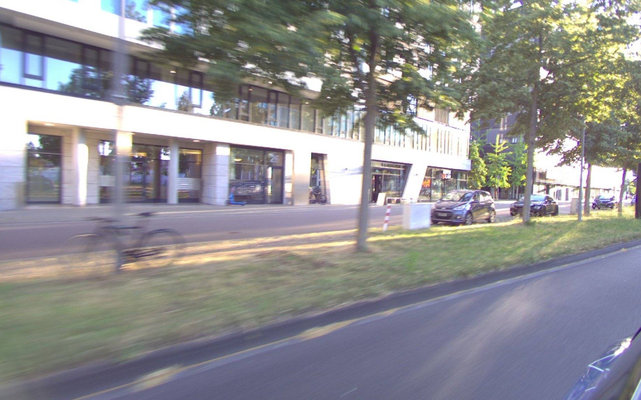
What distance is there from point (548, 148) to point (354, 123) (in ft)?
55.6

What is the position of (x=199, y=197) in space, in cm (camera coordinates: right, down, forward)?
(-709, -17, 2046)

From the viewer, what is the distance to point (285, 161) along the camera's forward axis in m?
22.4

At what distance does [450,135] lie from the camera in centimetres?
3522

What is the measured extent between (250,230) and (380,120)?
5.27m

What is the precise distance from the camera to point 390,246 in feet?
26.9

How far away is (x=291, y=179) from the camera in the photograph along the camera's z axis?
71.4 ft

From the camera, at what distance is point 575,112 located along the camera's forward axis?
58.4 feet

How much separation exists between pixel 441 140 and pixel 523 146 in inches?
886

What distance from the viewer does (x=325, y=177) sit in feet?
81.0

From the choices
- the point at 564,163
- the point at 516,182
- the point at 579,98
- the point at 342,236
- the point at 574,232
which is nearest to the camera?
the point at 342,236

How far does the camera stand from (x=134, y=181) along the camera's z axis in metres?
24.7

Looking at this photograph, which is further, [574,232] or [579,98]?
[579,98]

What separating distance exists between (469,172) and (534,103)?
2552 cm

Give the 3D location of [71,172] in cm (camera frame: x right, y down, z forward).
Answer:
(-1178, -124, 1643)

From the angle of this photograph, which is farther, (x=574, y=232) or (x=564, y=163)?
(x=564, y=163)

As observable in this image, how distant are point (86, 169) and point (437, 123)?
2861 centimetres

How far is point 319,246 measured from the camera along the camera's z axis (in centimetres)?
782

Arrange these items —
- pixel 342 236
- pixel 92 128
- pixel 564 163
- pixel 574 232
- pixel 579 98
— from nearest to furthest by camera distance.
pixel 342 236, pixel 574 232, pixel 579 98, pixel 92 128, pixel 564 163

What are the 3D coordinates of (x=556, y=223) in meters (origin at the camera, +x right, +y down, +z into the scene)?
(9.62, 0.92, 14.21)

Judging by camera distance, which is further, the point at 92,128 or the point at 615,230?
the point at 92,128

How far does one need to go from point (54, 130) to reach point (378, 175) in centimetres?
2576

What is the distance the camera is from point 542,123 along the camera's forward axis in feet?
53.7
